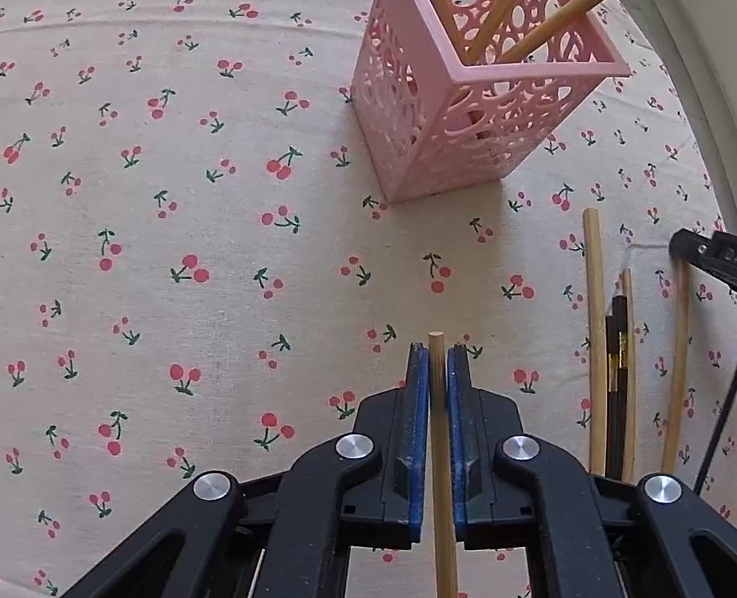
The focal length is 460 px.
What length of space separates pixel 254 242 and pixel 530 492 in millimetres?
154

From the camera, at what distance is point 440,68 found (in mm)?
121

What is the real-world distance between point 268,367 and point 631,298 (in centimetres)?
19.2

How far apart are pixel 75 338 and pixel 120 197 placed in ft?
0.21

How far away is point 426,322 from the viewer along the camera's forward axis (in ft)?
0.65

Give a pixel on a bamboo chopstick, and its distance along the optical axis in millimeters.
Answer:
[677,379], 220 millimeters

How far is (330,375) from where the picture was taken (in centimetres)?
18.6

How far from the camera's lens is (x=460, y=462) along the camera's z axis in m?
0.08

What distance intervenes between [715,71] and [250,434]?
964 mm

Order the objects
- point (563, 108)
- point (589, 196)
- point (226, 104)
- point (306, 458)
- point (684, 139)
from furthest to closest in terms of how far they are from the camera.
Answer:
point (684, 139), point (589, 196), point (226, 104), point (563, 108), point (306, 458)

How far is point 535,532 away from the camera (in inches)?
2.43

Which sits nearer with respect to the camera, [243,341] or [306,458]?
[306,458]

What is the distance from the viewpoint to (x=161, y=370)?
0.564ft

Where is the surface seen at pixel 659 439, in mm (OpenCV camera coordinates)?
(158, 84, 209)

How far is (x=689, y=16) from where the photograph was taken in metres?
0.63

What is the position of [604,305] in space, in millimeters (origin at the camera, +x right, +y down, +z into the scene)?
(121, 6, 214)

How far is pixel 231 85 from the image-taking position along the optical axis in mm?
205

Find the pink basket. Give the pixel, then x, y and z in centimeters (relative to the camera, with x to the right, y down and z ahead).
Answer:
(478, 112), at (3.7, -6.4, 14.5)

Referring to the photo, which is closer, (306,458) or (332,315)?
(306,458)

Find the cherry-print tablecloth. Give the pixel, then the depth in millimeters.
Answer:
[109,178], 183 millimeters
